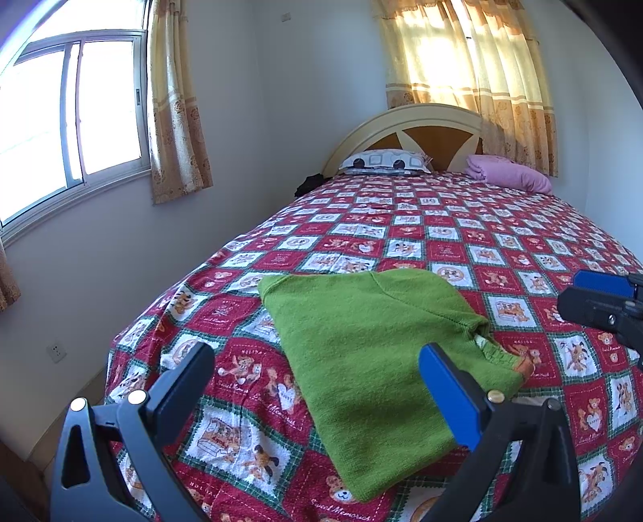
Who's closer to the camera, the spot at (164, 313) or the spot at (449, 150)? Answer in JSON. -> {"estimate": "spot at (164, 313)"}
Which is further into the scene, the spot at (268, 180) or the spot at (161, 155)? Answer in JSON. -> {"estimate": "spot at (268, 180)"}
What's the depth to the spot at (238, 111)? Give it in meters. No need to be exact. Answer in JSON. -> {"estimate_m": 1.5}
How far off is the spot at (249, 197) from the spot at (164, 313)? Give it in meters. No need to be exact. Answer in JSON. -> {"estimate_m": 1.5}
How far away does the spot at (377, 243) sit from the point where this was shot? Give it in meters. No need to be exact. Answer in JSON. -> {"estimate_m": 0.5}
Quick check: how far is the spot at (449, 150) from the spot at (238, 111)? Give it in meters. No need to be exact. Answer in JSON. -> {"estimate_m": 1.6}
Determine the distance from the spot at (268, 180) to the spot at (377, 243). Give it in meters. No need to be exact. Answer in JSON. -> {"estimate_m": 1.6}
